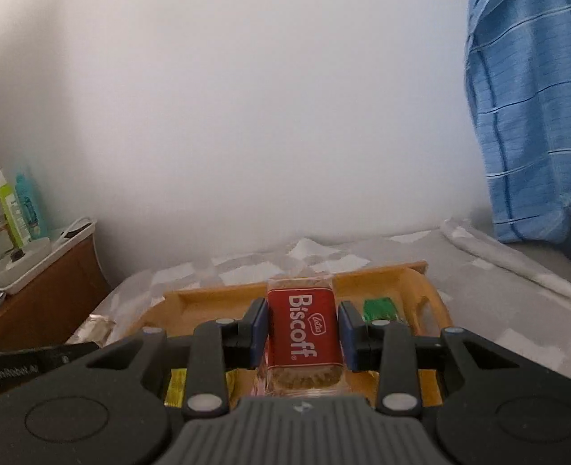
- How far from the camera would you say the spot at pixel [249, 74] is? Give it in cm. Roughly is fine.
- Approximately 53 centimetres
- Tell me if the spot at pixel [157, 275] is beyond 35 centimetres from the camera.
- Yes
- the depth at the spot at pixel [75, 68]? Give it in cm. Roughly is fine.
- Approximately 56 centimetres
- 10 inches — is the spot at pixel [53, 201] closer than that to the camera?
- No
